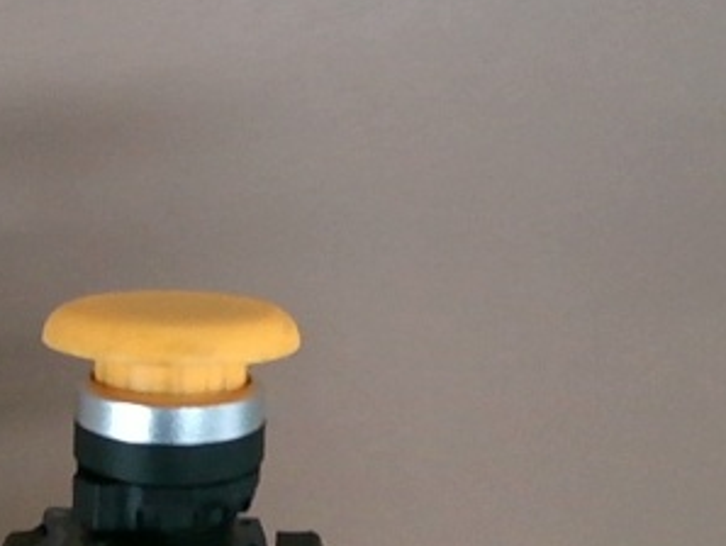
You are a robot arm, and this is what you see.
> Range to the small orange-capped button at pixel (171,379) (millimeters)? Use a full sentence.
The range from the camera to the small orange-capped button at pixel (171,379) is 150 mm.
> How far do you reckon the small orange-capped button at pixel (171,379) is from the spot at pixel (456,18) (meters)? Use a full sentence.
The estimated distance from the spot at pixel (456,18) to the small orange-capped button at pixel (171,379) is 0.275 m.
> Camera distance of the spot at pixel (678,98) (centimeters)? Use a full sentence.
The camera sees the spot at pixel (678,98) at a depth of 41.4 cm.
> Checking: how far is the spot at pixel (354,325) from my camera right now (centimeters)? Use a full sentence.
From the lens, the spot at pixel (354,325) is about 41.4 cm away.
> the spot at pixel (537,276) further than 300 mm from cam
Yes
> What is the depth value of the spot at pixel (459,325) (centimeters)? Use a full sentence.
The camera sees the spot at pixel (459,325) at a depth of 42.3 cm.
